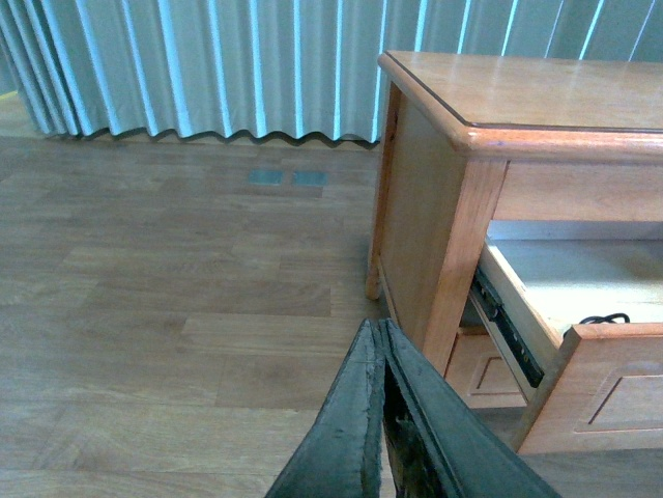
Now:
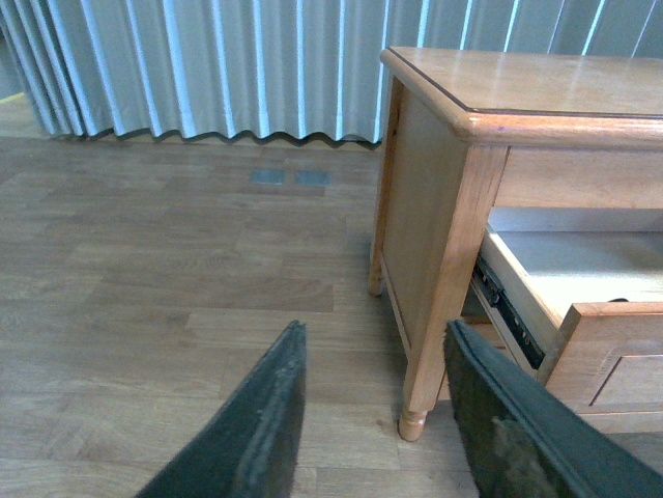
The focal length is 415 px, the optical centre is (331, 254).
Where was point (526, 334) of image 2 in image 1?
[525, 351]
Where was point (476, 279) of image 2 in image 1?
[474, 291]
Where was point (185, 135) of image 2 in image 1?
[182, 134]
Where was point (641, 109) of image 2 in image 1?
[642, 122]
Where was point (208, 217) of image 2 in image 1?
[205, 219]
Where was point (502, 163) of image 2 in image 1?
[502, 177]
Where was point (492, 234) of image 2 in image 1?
[491, 247]
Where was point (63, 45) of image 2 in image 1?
[58, 44]
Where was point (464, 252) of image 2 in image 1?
[462, 265]
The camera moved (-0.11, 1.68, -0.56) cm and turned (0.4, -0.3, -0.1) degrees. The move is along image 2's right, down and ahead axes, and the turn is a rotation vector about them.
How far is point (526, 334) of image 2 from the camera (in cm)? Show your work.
In image 1: (525, 351)
Lens distortion: small
Without the rotation = (525, 351) rotated by (-0.4, 0.3, 0.1) degrees = (528, 355)
Disparity in y = 355 - 334 = 21 px
Pixels from centre = 355 - 254 = 101 px
Depth = (focal length · move down - pixels from centre · move ahead) / disparity = (415 · 1.68 - 101 · (-0.56)) / 21 = (697.2 - (-56.56)) / 21 = 753.76 / 21 = 35.9 cm
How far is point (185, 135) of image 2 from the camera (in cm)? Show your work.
In image 1: (182, 134)
Lens distortion: small
Without the rotation = (182, 134) rotated by (-0.4, 0.3, 0.1) degrees = (185, 137)
Disparity in y = 137 - 135 = 2 px, too small to triangulate
Estimated depth ≈ 197.5 cm
